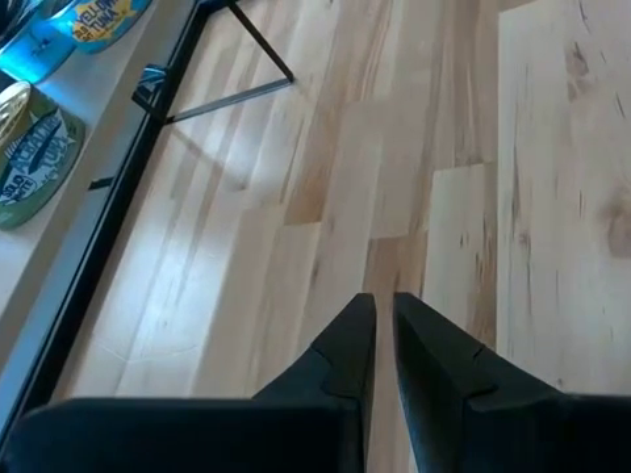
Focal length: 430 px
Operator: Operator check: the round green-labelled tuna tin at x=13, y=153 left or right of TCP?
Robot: Left
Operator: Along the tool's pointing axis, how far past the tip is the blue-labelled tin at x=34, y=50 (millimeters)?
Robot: About 267 mm
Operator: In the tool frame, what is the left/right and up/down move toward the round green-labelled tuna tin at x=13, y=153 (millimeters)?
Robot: 186 mm left, then 23 mm up
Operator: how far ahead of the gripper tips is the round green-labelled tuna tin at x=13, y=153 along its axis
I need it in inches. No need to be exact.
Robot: About 5 in
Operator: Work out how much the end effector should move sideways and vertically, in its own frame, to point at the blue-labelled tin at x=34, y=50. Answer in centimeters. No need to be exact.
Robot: 26 cm left, then 8 cm up
